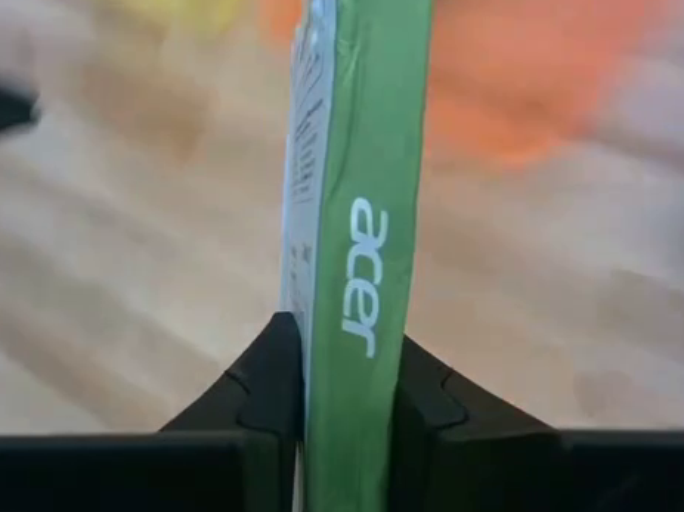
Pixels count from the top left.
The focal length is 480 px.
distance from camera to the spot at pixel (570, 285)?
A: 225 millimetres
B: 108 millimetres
A

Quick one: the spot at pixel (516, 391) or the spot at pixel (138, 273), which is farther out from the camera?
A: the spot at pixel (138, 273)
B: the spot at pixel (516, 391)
A

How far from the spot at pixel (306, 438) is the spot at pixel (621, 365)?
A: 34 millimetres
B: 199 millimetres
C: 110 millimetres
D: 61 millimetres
B

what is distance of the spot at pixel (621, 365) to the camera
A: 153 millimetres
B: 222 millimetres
B

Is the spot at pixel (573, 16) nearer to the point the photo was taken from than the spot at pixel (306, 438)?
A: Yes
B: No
B

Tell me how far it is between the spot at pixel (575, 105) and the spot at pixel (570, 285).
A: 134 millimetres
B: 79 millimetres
B

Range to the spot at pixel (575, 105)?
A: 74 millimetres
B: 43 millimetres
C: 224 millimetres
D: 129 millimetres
C

